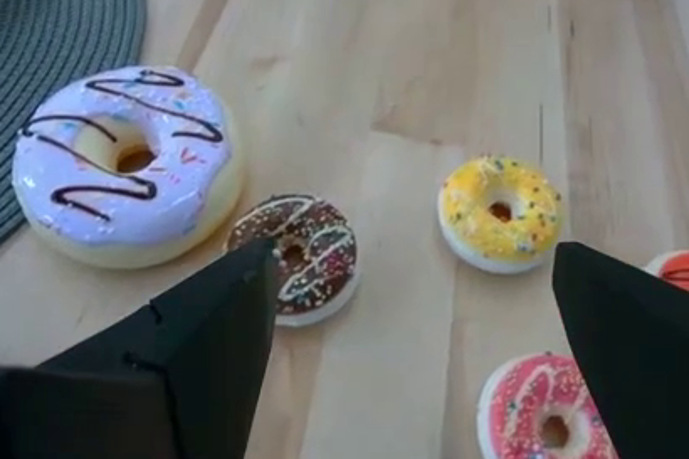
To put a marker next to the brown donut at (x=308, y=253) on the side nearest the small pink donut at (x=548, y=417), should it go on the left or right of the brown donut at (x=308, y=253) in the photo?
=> right
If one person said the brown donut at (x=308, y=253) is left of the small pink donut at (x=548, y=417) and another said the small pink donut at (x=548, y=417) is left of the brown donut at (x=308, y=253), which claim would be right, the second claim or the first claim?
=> the first claim
